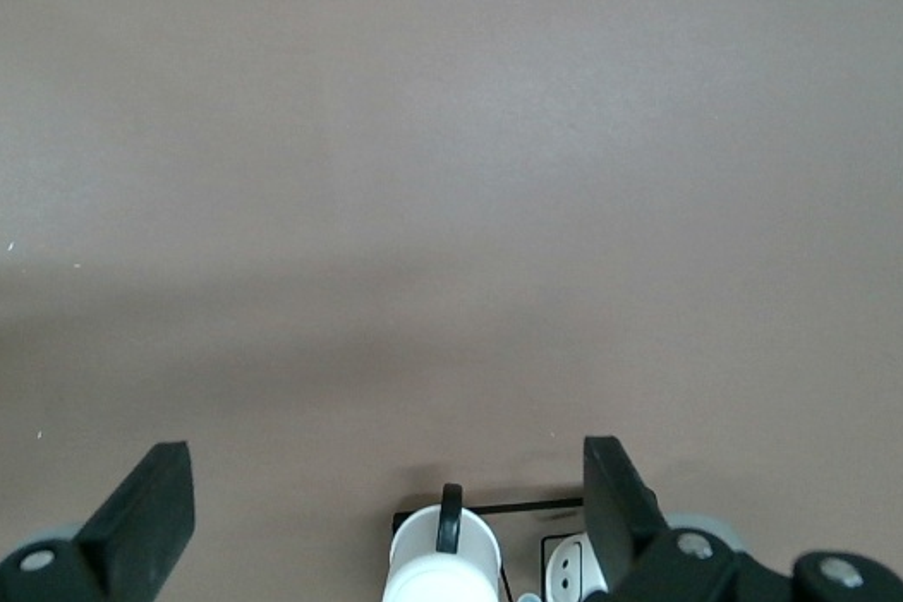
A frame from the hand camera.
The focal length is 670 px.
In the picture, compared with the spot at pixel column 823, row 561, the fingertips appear higher.
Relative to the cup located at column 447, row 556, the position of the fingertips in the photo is higher.
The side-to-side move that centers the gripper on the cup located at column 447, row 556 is 2.4 cm to the right.
